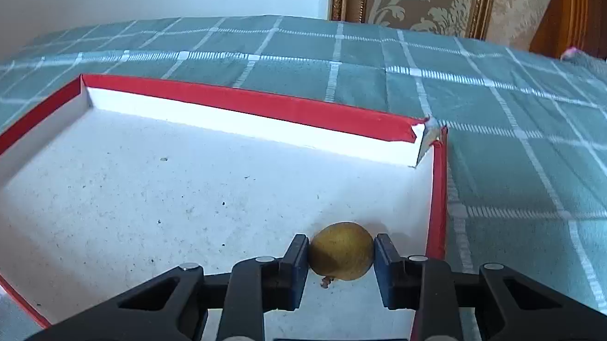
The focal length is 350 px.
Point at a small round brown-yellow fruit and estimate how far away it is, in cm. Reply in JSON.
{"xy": [340, 252], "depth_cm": 13.1}
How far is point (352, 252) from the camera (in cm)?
13.1
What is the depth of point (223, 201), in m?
0.192
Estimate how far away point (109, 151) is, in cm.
21.6
